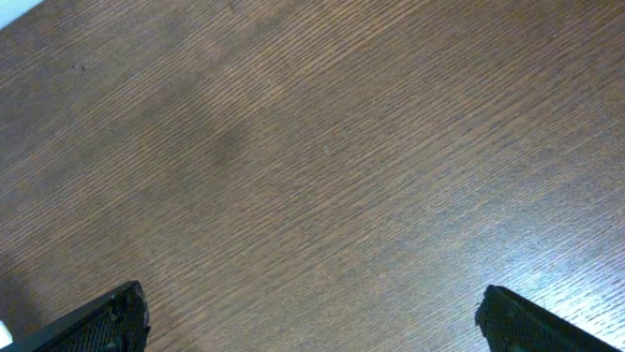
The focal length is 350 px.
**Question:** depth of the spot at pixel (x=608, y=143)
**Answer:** Approx. 21.0cm.

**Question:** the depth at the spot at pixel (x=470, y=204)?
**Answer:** Approx. 21.6cm.

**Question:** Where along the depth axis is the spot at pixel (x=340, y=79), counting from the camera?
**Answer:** Approx. 22.3cm.

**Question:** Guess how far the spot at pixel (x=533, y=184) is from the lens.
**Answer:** Approx. 21.3cm.

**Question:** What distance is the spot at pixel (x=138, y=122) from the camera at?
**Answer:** Approx. 23.3cm.

